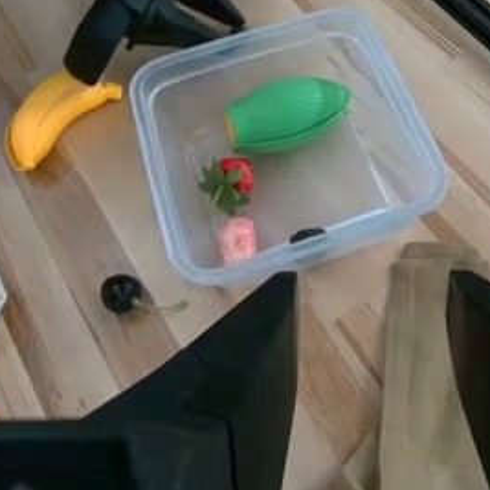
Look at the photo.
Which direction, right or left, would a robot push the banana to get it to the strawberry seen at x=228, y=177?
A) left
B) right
B
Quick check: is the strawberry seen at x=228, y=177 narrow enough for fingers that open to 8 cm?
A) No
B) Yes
B
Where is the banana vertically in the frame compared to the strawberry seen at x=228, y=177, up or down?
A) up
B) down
A
